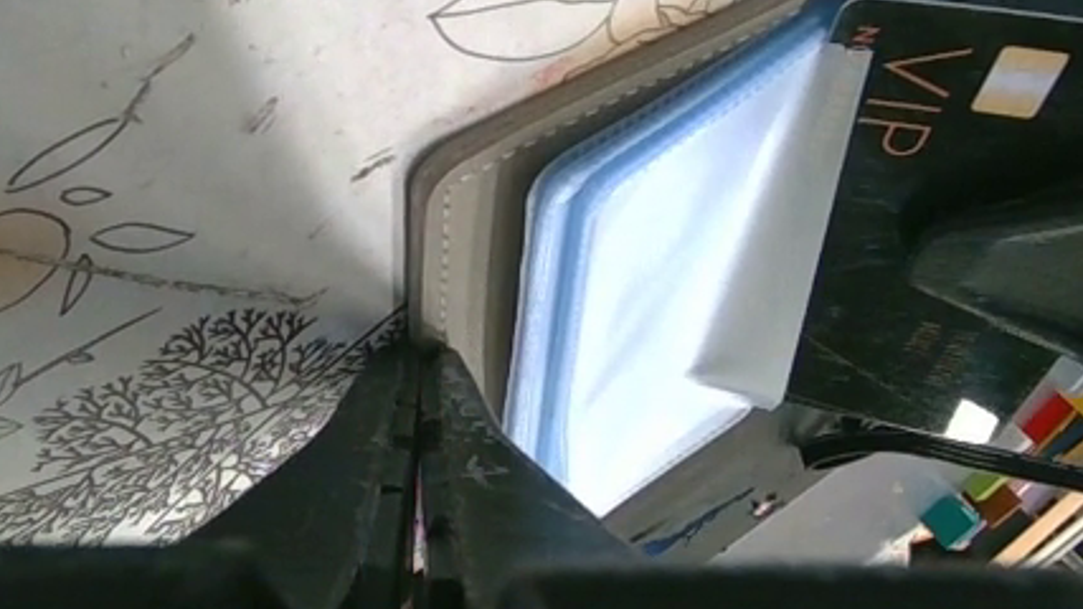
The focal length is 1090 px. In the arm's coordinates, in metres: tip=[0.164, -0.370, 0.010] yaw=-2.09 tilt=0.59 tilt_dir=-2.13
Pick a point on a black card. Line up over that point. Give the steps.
Black card: at (1018, 100)
Where the gripper would land: (406, 356)
Error right in the picture ≈ 0.082 m
Error up in the picture ≈ 0.026 m
Picture right, in the arm's axes = (cos(yaw), sin(yaw)) = (cos(-2.09), sin(-2.09)) = (-0.496, -0.868)
Picture up, in the arm's axes = (-sin(yaw), cos(yaw)) = (0.868, -0.496)
Move = error right * picture right + error up * picture up = 0.082 * (-0.496, -0.868) + 0.026 * (0.868, -0.496) = (-0.018, -0.084) m
Target = tip + move = (0.164, -0.370) + (-0.018, -0.084) = (0.146, -0.454) m
Distance to move = sqrt((-0.018)^2 + (-0.084)^2) = 0.086 m
Lined up to begin with (within 0.02 m)? 0.086 >= 0.02, so no
